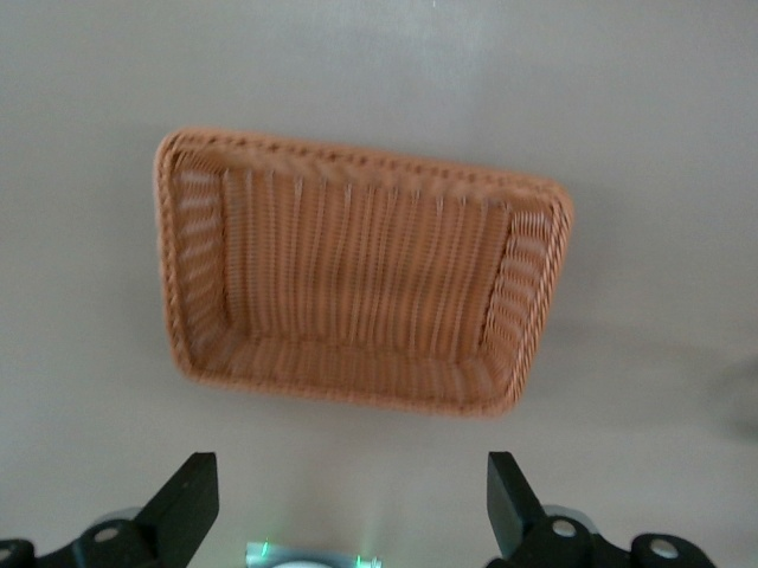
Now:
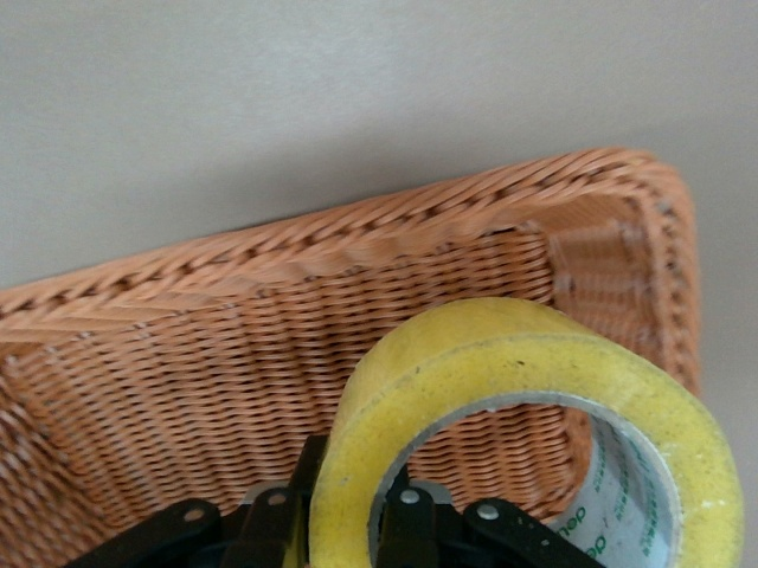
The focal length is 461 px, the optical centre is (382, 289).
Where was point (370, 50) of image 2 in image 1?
[469, 95]
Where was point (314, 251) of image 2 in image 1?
[418, 175]
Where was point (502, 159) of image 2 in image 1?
[507, 170]
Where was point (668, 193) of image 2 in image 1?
[566, 210]
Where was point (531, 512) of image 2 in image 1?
[448, 364]
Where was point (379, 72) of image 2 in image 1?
[469, 107]
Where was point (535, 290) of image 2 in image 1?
[498, 241]
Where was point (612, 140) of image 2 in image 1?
[561, 183]
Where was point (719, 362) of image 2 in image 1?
[572, 319]
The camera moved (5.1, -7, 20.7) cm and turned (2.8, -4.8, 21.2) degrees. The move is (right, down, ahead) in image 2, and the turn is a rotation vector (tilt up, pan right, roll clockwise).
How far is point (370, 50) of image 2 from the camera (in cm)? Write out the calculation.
Same point in image 1: (469, 95)
Lens distortion: small
Without the rotation = (469, 95) rotated by (-2.8, 4.8, -21.2) degrees = (435, 93)
Disparity in x = 435 − 370 = 65 px
Pixels from centre = 435 − 382 = 53 px
Depth = (focal length × move right − pixels from centre × move ahead) ÷ disparity = (461 × 5.1 − 53 × 20.7) ÷ 65 = (2351.1 − 1097.1) ÷ 65 = 1254 ÷ 65 = 19.3 cm
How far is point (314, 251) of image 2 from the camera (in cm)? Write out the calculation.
Same point in image 1: (418, 175)
Lens distortion: small
Without the rotation = (418, 175) rotated by (-2.8, 4.8, -21.2) degrees = (416, 185)
Disparity in x = 416 − 314 = 102 px
Pixels from centre = 416 − 382 = 34 px
Depth = (focal length × move right − pixels from centre × move ahead) ÷ disparity = (461 × 5.1 − 34 × 20.7) ÷ 102 = (2351.1 − 703.8) ÷ 102 = 1647.3 ÷ 102 = 16.1 cm
